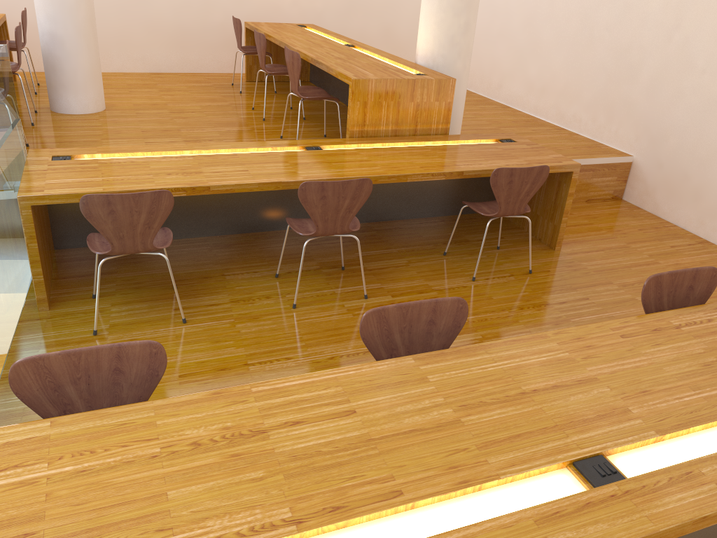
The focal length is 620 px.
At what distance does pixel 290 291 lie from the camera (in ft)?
11.3

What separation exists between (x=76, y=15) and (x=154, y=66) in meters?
2.12

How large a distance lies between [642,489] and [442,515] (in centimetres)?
49

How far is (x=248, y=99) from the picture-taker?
19.7 ft

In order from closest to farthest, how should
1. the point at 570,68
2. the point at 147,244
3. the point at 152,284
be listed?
the point at 147,244
the point at 152,284
the point at 570,68

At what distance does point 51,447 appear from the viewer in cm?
145

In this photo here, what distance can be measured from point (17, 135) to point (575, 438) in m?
3.08

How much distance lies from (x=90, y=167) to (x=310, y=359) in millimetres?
1544

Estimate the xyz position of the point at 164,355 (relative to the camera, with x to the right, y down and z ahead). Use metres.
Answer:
(-0.54, 0.24, 1.72)

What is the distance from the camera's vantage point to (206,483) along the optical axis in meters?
1.38

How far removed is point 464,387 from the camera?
177 centimetres

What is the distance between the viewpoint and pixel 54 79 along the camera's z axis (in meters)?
4.93

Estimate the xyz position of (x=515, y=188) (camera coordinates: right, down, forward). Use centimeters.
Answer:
(89, -46, 351)

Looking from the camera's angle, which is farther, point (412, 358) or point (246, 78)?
point (246, 78)

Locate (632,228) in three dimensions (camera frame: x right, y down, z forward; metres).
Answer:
(2.06, -0.30, 4.66)

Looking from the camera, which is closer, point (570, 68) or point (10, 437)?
point (10, 437)

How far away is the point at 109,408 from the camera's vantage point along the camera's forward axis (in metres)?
1.58

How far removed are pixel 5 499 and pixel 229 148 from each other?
2.67 metres

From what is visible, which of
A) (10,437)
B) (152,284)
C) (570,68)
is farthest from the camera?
(570,68)

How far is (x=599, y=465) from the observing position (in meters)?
1.53

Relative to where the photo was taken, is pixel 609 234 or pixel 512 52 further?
pixel 512 52

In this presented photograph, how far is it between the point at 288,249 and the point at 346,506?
2.67 metres

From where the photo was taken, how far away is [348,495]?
1381 mm
